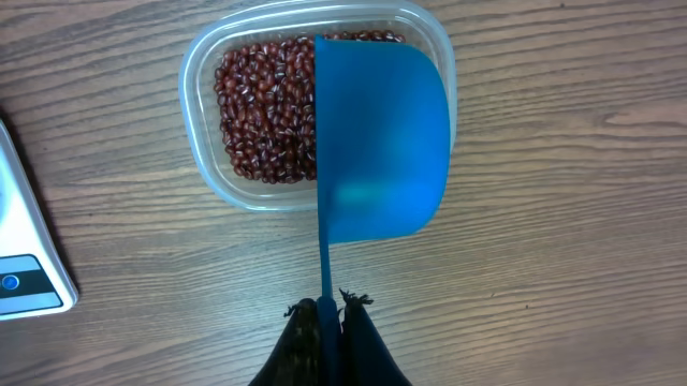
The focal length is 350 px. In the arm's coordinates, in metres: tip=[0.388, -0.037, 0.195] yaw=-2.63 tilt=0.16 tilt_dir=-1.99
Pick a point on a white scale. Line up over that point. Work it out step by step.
White scale: at (39, 293)
Where the gripper would land: (313, 169)
Gap right in the image ≈ -0.225 m
Gap up in the image ≈ -0.107 m
Image right, in the arm's axes = (cos(yaw), sin(yaw)) = (cos(-2.63), sin(-2.63)) = (-0.872, -0.490)
Image up, in the arm's axes = (-sin(yaw), cos(yaw)) = (0.490, -0.872)
Move = gap right × image right + gap up × image up = -0.225 × (-0.872, -0.490) + (-0.107) × (0.490, -0.872) = (0.144, 0.204) m
New position = tip + move = (0.388, -0.037) + (0.144, 0.204) = (0.532, 0.167) m
Length of the move = √(0.144² + 0.204²) = 0.250 m
Lined up before moving (within 0.02 m)? 0.250 ≥ 0.02, so no
